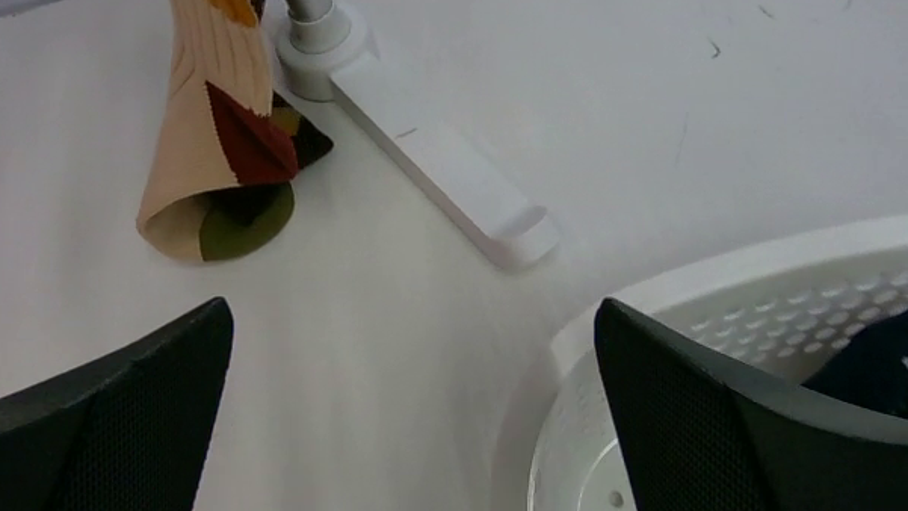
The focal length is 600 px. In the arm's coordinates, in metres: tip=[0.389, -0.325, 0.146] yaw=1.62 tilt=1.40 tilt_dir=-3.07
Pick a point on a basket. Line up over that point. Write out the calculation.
Basket: pixel (781, 304)
Going straight down, the gripper lands at: (448, 433)
Error right in the image ≈ 0.116 m
Error up in the image ≈ 0.021 m
Image right, in the arm's axes = (cos(yaw), sin(yaw)) = (cos(1.62), sin(1.62)) = (-0.049, 0.999)
Image up, in the arm's axes = (-sin(yaw), cos(yaw)) = (-0.999, -0.049)
Move = error right × image right + error up × image up = 0.116 × (-0.049, 0.999) + 0.021 × (-0.999, -0.049) = (-0.027, 0.115) m
Target = tip + move = (0.389, -0.325) + (-0.027, 0.115) = (0.362, -0.210) m
Length of the move = √((-0.027)² + 0.115²) = 0.118 m
Lined up already (within 0.02 m)? 0.118 ≥ 0.02, so no
